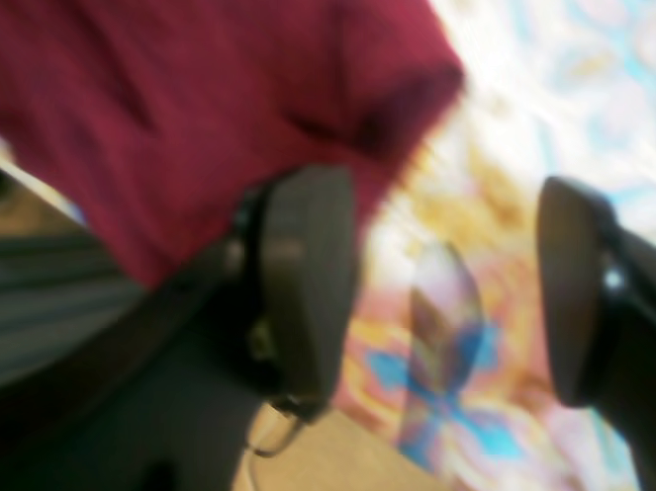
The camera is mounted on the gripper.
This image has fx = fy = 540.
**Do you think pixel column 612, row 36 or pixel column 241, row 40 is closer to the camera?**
Pixel column 612, row 36.

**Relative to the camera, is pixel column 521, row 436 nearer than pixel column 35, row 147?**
Yes.

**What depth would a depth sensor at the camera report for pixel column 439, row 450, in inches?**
6.8 in.

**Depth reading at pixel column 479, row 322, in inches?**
6.5 in.

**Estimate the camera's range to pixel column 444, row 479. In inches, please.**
6.8 in.

